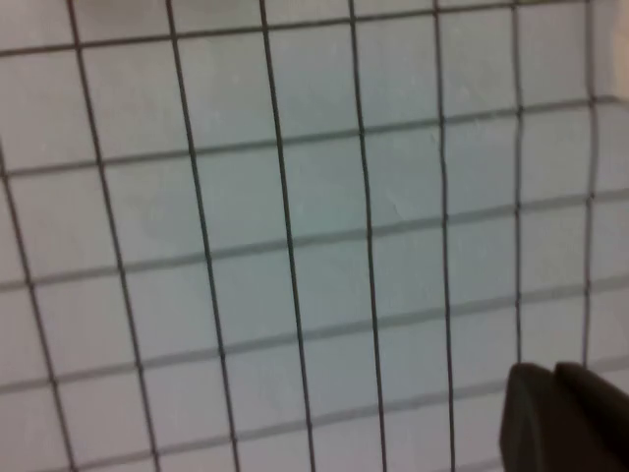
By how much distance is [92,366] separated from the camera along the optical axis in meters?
0.30

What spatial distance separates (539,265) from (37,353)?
0.875 feet

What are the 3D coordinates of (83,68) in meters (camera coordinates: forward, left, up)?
(0.268, 0.102, 0.081)

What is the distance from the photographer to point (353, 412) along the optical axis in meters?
0.33

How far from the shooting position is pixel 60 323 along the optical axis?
0.970ft

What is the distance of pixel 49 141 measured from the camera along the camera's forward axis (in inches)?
10.74

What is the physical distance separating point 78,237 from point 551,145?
0.24m

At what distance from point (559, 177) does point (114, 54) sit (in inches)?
9.10

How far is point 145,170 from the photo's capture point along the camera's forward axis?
0.28 m

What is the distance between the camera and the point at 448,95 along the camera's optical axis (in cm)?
29.8

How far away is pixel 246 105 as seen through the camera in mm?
279

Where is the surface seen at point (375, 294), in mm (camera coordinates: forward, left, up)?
(319, -34, -24)

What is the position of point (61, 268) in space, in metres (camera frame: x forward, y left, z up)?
(0.289, 0.121, -0.010)

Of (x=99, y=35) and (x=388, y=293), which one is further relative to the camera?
(x=388, y=293)

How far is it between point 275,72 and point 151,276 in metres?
0.12

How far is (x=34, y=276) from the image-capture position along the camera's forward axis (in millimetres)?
288

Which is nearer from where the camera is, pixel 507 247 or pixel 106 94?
pixel 106 94

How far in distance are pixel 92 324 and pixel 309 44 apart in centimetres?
17.2

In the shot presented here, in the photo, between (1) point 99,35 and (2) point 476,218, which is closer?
(1) point 99,35

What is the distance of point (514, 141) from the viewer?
0.31 metres

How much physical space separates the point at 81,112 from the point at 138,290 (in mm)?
88
